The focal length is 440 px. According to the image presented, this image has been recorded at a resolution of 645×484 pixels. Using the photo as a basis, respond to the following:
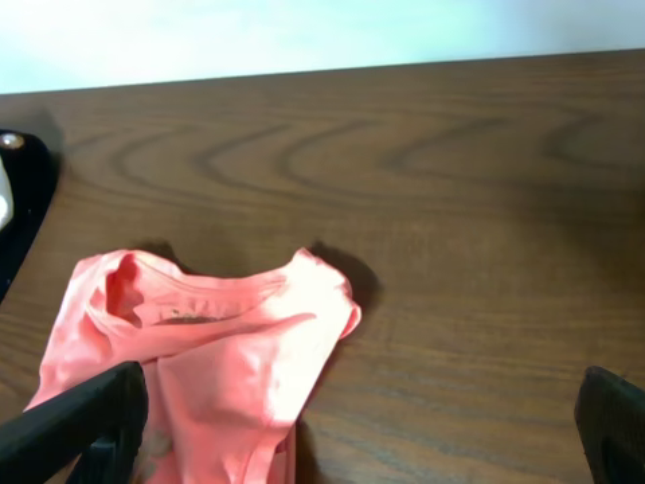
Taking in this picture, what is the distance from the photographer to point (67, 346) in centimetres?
39.1

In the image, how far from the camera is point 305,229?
15.26 inches

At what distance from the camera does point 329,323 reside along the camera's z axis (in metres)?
0.330

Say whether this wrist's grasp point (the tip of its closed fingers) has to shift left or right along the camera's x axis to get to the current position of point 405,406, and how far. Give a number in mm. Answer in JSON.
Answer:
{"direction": "right", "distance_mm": 51}

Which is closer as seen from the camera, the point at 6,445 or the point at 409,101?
the point at 6,445

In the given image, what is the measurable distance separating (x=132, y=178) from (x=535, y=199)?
40.0cm

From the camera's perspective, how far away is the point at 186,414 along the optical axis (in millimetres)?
335

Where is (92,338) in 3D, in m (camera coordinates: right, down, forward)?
(-0.195, 0.082, 0.388)

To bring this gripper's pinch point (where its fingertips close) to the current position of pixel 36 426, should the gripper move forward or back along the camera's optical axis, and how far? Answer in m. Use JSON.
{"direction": "back", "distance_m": 0.025}

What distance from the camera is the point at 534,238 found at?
1.038ft

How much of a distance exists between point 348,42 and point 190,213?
0.222m

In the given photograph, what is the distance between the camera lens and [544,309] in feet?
0.976

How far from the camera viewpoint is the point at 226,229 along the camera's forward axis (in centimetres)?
41.7

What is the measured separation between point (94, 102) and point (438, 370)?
19.74 inches

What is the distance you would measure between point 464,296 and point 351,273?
92mm

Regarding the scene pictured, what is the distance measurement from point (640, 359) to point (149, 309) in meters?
0.381

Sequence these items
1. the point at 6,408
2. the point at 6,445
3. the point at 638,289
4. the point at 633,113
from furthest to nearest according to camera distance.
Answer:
the point at 6,408, the point at 633,113, the point at 638,289, the point at 6,445

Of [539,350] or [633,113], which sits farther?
[633,113]

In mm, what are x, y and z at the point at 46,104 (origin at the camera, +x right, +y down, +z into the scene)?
(-346, -174, 577)

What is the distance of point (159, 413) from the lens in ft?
1.143

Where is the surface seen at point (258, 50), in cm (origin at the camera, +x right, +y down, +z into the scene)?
(-6.2, -18.9, 43.6)

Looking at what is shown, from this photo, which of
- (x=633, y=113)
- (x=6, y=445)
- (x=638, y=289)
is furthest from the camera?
(x=633, y=113)

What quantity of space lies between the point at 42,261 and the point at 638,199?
0.559 meters

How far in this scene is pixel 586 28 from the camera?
329 millimetres

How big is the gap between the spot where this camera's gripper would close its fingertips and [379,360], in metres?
0.241

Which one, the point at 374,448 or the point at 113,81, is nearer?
the point at 374,448

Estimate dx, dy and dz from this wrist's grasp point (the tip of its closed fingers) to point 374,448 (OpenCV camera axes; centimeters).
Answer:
(2.9, 11.2, 21.3)
